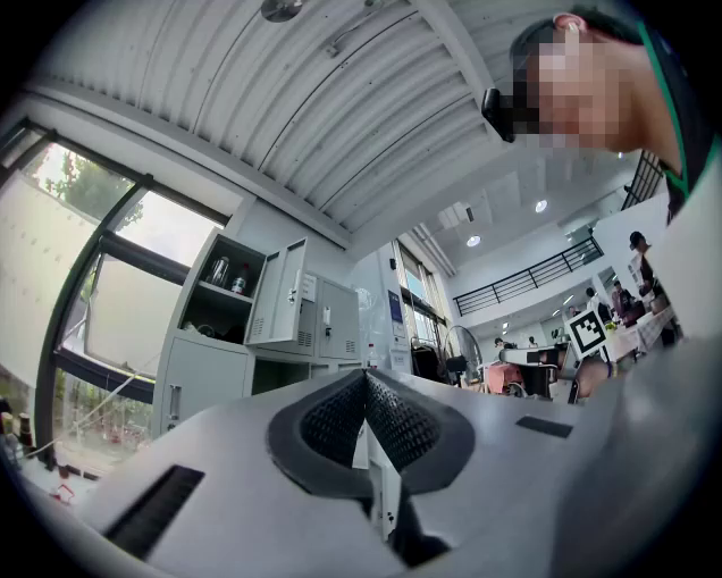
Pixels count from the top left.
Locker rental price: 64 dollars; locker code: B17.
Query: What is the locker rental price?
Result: The locker rental price is 64 dollars.
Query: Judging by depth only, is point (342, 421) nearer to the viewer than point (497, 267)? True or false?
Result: True.
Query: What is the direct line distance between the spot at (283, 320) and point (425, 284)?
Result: 5.38 meters.
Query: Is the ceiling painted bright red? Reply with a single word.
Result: No
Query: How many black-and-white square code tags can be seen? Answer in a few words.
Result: One code tag
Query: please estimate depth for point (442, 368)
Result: 2.12 meters.
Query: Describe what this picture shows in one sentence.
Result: A fisheye view from a gripper shows its dark textured fingers in front of grey lockers with an open door, with large windows to the left and people in a bright indoor space to the right.
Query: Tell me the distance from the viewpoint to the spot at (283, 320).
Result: 0.54 meters.
